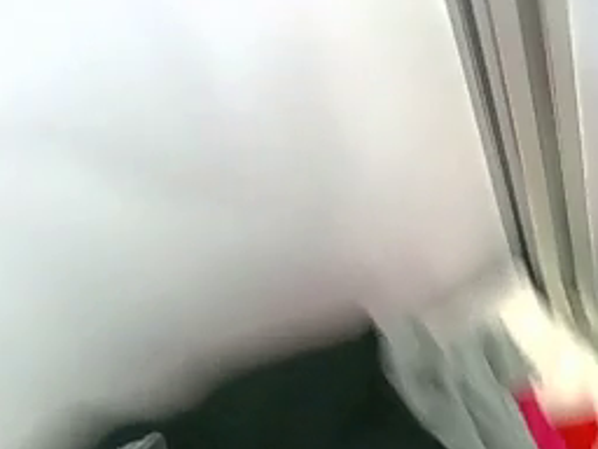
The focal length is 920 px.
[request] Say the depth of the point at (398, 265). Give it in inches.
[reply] approximately 16.0 in
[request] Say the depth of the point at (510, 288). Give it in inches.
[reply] approximately 18.4 in
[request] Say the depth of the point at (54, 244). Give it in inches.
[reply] approximately 11.8 in
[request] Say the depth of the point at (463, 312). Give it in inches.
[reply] approximately 18.3 in
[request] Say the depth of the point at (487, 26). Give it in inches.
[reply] approximately 11.9 in
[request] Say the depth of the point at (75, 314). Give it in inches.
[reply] approximately 12.9 in
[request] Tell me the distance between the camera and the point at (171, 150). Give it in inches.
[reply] approximately 11.8 in
